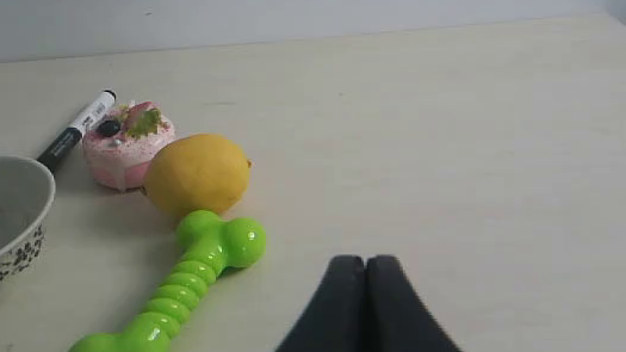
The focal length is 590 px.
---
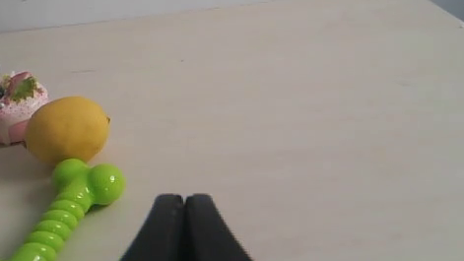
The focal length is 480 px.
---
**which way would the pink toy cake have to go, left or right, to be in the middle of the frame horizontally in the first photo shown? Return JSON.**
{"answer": "right"}

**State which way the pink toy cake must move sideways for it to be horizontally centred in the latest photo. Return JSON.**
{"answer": "right"}

